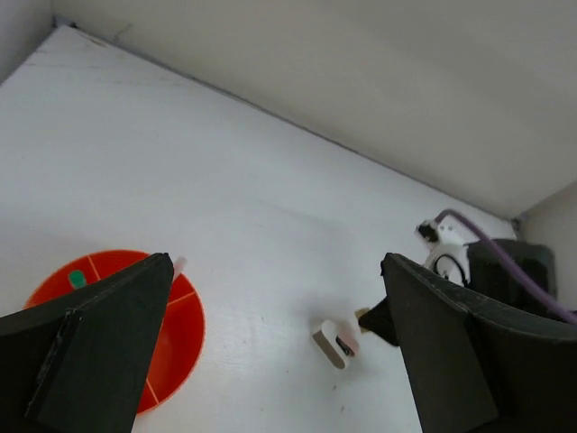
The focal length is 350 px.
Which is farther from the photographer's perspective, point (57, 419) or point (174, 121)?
point (174, 121)

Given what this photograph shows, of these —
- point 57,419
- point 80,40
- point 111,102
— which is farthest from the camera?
point 80,40

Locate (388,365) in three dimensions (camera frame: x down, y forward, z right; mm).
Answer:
(212, 517, 143)

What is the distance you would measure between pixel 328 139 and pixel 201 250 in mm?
415

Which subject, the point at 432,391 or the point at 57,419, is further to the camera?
the point at 432,391

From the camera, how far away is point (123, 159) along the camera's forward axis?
49.8cm

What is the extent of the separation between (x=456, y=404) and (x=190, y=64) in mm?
703

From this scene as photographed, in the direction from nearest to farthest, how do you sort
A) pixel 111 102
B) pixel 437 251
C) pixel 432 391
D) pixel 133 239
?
pixel 432 391, pixel 437 251, pixel 133 239, pixel 111 102

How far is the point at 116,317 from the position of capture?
0.338 feet

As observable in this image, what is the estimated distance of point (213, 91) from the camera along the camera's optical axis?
0.66 meters

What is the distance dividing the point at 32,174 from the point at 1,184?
0.107ft

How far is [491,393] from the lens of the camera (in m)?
0.07

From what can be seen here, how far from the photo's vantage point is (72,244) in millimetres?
408

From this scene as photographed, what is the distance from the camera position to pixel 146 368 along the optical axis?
124 mm

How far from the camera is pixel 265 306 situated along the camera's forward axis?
0.48 meters

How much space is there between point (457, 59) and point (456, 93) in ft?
0.23

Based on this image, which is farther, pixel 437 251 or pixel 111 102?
pixel 111 102

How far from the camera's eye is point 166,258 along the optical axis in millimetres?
144

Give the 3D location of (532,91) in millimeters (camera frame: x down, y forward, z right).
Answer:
(-244, 655, 453)

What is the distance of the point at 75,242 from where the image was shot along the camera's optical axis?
410mm

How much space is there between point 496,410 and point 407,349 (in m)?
0.05

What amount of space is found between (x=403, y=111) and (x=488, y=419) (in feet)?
2.33

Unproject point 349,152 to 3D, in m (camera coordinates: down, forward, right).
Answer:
(-0.148, 0.761, 0.126)
